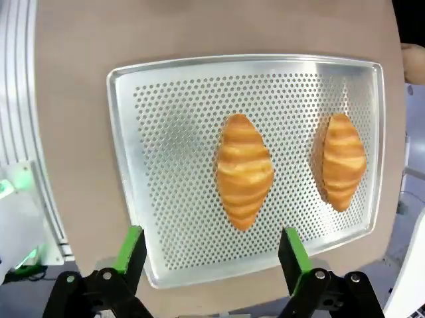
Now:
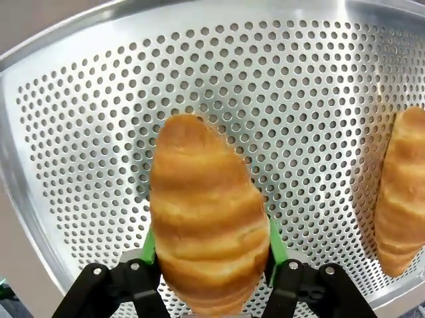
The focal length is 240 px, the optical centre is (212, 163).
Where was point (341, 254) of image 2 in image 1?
[305, 195]
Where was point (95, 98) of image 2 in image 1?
[189, 101]
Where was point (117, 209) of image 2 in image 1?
[191, 160]
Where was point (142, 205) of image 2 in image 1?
[205, 157]
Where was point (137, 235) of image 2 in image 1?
[199, 176]
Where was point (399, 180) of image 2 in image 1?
[331, 148]
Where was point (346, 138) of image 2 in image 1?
[303, 129]
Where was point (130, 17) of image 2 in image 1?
[210, 65]
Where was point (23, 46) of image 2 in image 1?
[146, 65]
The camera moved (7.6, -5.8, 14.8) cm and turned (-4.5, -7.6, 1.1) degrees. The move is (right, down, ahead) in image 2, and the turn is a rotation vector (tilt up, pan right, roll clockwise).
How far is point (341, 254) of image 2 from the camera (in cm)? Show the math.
In image 1: (305, 195)
Lens distortion: too large to triangulate
Estimated depth ≈ 17.1 cm
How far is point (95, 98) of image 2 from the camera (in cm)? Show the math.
In image 1: (189, 101)
Lens distortion: too large to triangulate
Estimated depth ≈ 12.6 cm
